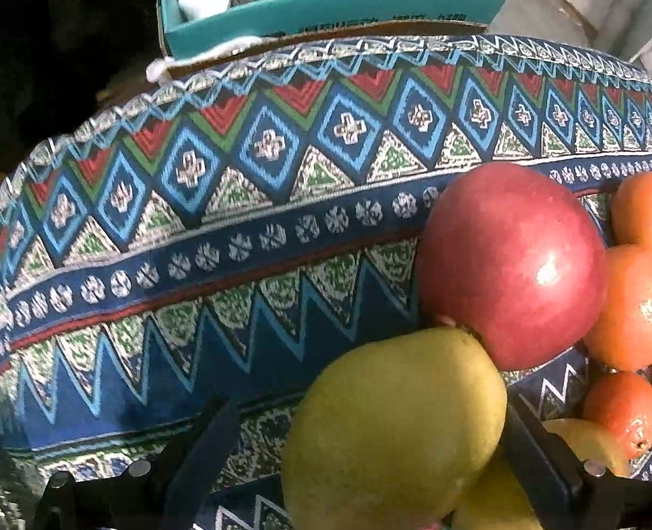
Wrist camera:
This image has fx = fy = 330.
depth of the surface at (424, 159)
In m, please.
0.143
How far does the camera sit from the surface at (452, 159)? In m, please.
0.145
From the camera, how far is the surface at (219, 278)? In m, please.
0.129
